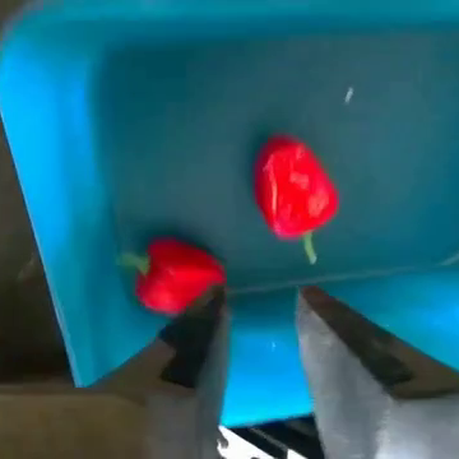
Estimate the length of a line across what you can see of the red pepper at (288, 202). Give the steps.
Physical size ≈ 3.1 cm
Edge pixels: (265, 218), (328, 177)
Apparent size = √((328 - 265)² + (218 - 177)²) = 75 px
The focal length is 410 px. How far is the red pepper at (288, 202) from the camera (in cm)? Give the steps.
Distance = focal length × physical size / apparent size = 410 × 3.1 / 75 = 16.9 cm
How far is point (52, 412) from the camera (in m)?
0.034
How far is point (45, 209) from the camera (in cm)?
10.4
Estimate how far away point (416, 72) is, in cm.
16.6
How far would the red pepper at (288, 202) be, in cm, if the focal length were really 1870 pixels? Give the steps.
Distance = focal length × physical size / apparent size = 1870 × 3.1 / 75 = 77.3 cm
